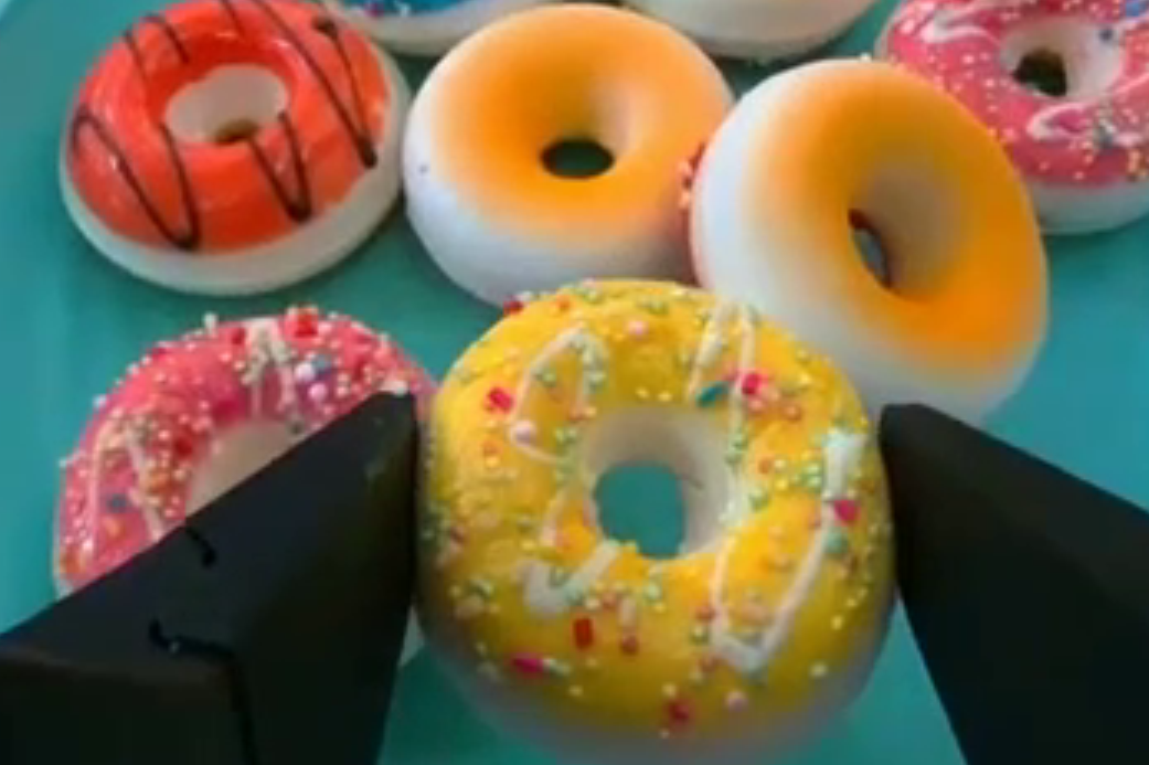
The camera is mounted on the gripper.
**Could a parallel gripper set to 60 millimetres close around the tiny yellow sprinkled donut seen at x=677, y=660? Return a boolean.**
true

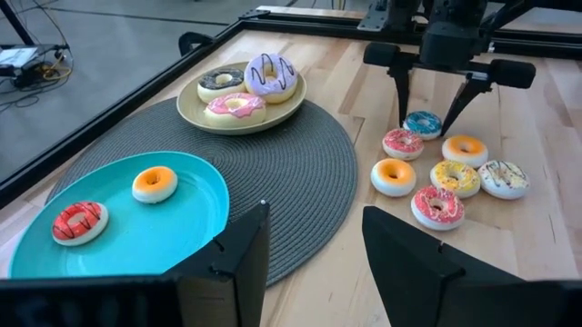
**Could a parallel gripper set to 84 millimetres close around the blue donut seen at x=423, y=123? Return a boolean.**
true

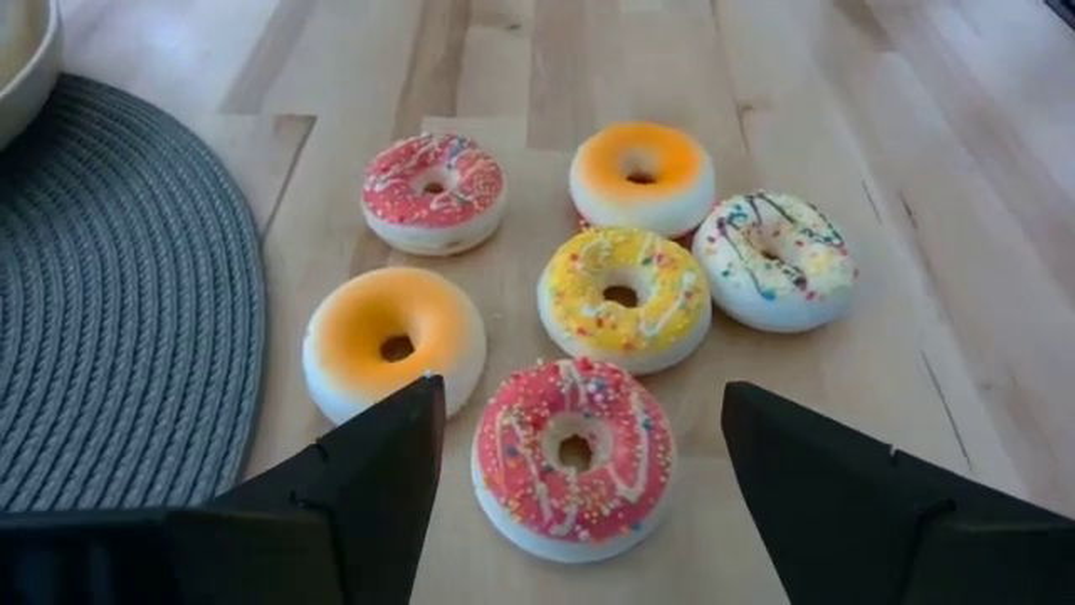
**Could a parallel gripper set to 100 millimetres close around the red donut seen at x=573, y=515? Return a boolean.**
true

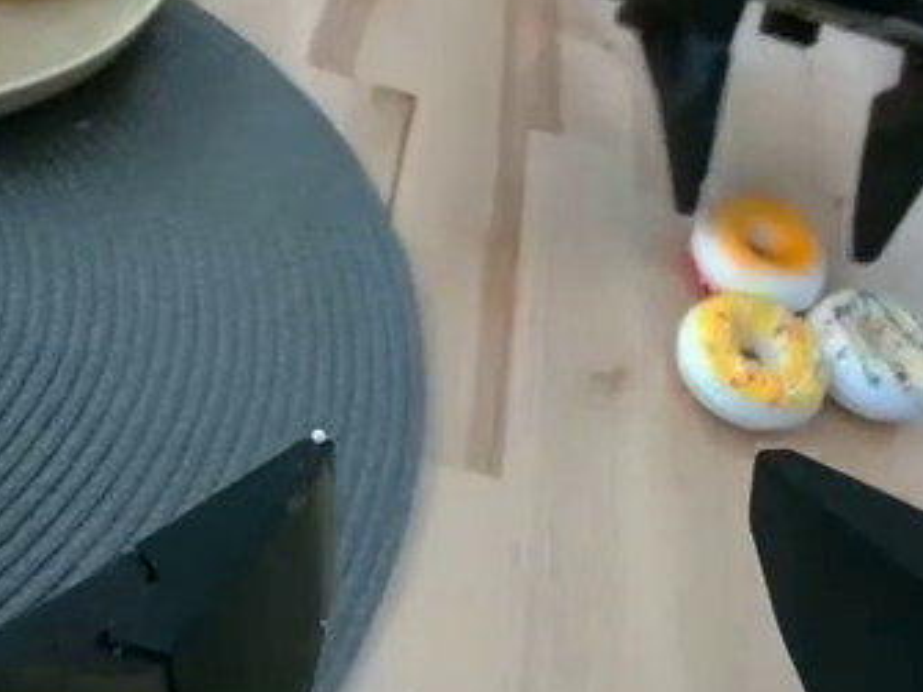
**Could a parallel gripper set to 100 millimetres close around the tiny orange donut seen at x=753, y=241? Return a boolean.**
true

